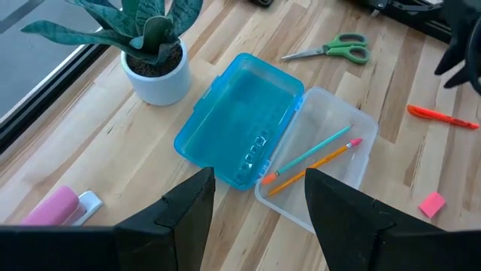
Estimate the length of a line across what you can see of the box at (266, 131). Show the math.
True size ≈ 27.6 cm
Edges: (204, 95), (359, 185)
Size in pixels = sqrt((359 - 204)^2 + (185 - 95)^2) = 179 px
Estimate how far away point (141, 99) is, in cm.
40.7
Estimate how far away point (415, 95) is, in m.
0.474
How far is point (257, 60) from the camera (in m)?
0.431
